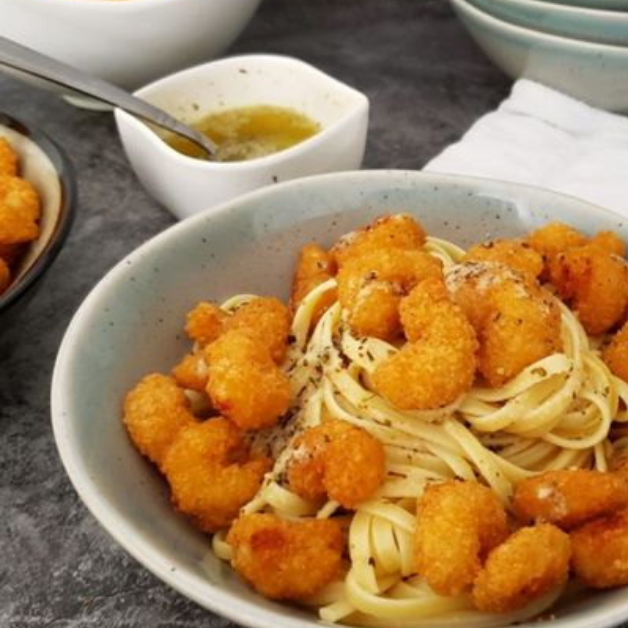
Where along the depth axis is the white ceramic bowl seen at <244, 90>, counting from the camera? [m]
It's 0.714 meters away.

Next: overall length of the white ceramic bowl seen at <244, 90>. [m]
close to 0.107 meters

